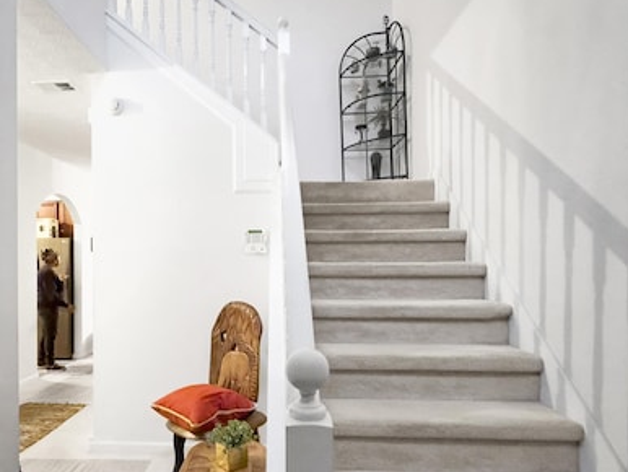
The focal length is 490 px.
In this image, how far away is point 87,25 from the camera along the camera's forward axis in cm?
302

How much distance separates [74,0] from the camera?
281cm

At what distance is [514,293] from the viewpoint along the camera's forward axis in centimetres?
226

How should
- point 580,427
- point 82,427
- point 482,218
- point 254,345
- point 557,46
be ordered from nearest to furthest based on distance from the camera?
point 580,427
point 557,46
point 482,218
point 254,345
point 82,427

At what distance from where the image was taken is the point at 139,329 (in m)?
3.37

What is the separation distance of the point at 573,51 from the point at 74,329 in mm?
6822

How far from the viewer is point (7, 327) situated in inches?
78.1

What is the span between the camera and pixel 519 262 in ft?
7.39

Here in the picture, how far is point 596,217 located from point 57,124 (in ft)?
14.4

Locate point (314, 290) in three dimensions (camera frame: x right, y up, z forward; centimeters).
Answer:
(-1, -27, 241)

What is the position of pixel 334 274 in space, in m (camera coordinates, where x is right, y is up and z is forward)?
(0.09, -0.19, 2.44)

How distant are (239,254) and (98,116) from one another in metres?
1.42

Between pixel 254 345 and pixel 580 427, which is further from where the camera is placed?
pixel 254 345

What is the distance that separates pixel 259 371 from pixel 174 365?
64 cm

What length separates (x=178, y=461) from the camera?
2.87m

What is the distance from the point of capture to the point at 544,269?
207 centimetres

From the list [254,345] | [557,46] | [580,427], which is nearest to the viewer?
[580,427]

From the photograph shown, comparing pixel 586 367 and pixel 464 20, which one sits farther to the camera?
pixel 464 20

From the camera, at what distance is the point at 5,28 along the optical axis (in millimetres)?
2061

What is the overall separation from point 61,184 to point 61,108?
2357 millimetres

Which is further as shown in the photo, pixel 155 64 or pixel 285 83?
pixel 155 64

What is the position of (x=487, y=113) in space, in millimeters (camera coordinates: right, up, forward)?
(839, 601, 2640)

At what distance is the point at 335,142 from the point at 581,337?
12.4 ft
